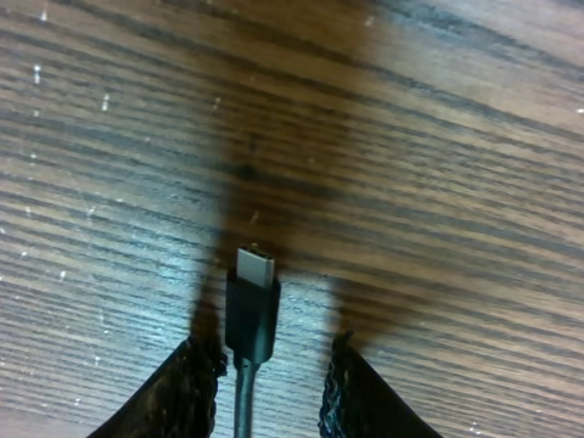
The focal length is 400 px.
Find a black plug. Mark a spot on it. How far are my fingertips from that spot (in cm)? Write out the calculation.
Where the fingertips would meet: at (274, 362), depth ~ 9.5 cm
Black plug: at (252, 285), depth ~ 8.7 cm
Ahead = object depth - fingertip depth = 8.7 - 9.5 = -0.8 cm
Right of the fingertips ~ -0.5 cm
Down from the fingertips ~ -2.0 cm
Total distance = sqrt(ahead**2 + right**2 + down**2) = sqrt((-0.8)**2 + (-0.5)**2 + (-2.0)**2) = 2.2 cm
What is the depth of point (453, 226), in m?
0.081
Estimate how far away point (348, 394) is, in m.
0.079
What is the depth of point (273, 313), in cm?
9.0
